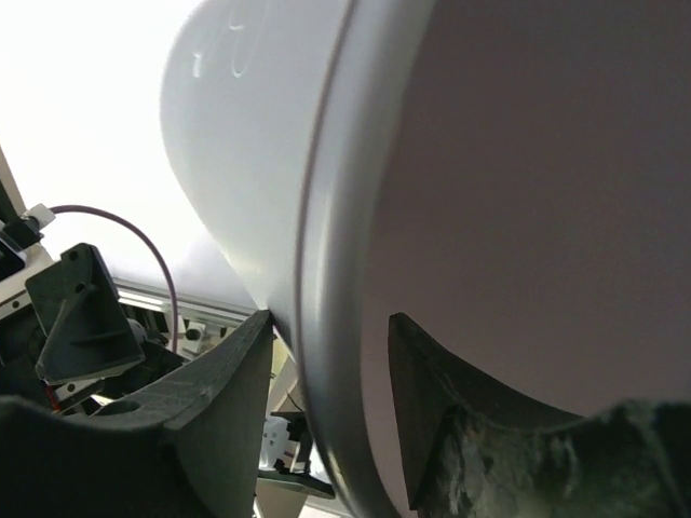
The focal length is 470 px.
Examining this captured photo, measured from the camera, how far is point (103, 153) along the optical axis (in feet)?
2.41

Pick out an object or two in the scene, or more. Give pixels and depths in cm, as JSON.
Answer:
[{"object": "grey container", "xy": [573, 194], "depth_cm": 18.5}]

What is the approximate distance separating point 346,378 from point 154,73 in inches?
24.98

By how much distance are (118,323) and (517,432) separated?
0.34m

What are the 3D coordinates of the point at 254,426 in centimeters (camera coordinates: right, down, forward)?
(-2.2, 4.0, 11.1)

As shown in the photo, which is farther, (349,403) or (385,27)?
(349,403)

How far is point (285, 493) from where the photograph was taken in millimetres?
553

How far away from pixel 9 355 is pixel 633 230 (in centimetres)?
41.8

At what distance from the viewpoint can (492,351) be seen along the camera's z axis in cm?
19.0

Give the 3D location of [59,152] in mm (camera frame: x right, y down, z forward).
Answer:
(-479, -178, 766)

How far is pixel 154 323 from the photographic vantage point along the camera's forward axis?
870 mm

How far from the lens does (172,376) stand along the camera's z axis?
3.58 inches

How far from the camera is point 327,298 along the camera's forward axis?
0.315ft

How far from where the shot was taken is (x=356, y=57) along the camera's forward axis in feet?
0.28

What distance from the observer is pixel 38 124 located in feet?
2.45

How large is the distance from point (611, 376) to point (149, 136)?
2.182 ft

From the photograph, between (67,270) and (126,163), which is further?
(126,163)

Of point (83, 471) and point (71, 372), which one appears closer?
point (83, 471)
